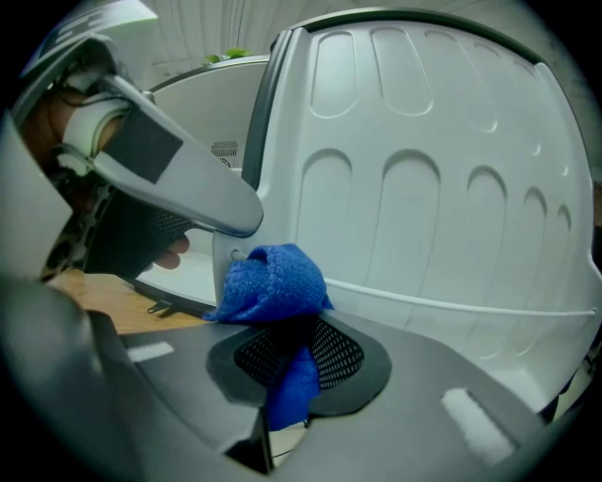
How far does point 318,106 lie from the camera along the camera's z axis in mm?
98

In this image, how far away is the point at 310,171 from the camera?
0.108m

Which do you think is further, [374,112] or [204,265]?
[204,265]

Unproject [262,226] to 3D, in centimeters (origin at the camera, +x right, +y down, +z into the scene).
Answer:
(-2.9, -0.8, 9.9)

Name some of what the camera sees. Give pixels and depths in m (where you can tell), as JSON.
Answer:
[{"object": "white plastic fridge door", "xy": [423, 208], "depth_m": 0.074}, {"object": "blue terry cloth", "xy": [273, 283]}]

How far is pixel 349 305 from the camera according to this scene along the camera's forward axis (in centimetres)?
10.2

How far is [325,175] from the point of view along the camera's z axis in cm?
10.3

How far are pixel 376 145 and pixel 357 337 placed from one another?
12.0 cm

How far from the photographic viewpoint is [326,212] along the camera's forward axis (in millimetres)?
105

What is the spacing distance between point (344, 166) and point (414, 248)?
0.074 m

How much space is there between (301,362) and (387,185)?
5.82 inches

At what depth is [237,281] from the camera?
7.3 cm

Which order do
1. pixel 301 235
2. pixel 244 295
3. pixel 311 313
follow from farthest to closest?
1. pixel 301 235
2. pixel 311 313
3. pixel 244 295

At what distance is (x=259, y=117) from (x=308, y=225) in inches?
4.57

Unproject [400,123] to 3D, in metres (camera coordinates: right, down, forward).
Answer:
(0.068, -0.081, 0.073)

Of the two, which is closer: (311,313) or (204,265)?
(311,313)

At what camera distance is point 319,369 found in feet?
0.278

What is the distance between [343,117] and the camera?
9.0 centimetres
